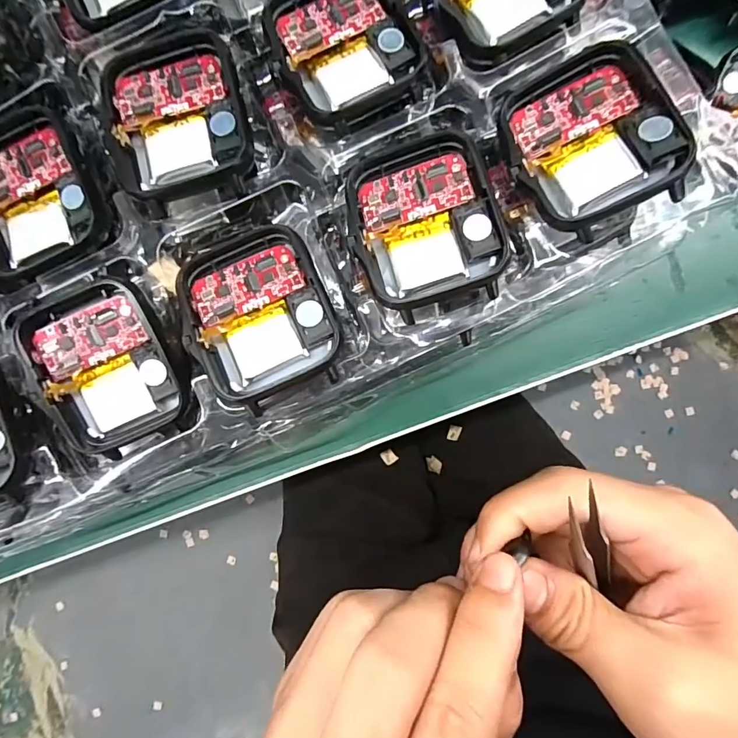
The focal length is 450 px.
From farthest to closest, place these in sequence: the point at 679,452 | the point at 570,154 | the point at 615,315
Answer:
the point at 679,452
the point at 615,315
the point at 570,154

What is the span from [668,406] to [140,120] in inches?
39.30

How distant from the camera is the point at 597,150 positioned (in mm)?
118

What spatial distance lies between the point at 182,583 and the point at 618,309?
3.165ft

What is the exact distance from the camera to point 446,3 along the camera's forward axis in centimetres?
12.5

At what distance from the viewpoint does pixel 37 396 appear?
0.123 meters

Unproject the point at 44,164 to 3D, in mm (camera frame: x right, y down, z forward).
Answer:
(-95, -60, 132)

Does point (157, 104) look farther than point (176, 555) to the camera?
No

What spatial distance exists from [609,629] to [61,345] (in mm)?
182

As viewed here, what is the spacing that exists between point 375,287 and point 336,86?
59 millimetres

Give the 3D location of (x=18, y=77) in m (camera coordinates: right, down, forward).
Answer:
(-0.099, -0.082, 0.127)

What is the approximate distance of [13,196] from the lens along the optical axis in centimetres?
13.2

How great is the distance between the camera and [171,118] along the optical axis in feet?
0.408

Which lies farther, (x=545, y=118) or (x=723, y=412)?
(x=723, y=412)

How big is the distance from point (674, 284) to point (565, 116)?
0.308 feet

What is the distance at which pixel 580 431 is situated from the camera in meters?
0.873

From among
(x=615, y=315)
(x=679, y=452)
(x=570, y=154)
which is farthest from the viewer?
(x=679, y=452)

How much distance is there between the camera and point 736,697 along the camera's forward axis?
0.121 meters

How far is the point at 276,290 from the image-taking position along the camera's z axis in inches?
4.86

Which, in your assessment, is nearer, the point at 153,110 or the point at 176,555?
the point at 153,110

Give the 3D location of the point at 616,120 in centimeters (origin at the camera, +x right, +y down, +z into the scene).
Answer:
(6.5, -6.5, 11.7)

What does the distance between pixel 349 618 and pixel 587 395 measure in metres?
0.857

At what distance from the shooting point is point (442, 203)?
0.397 feet
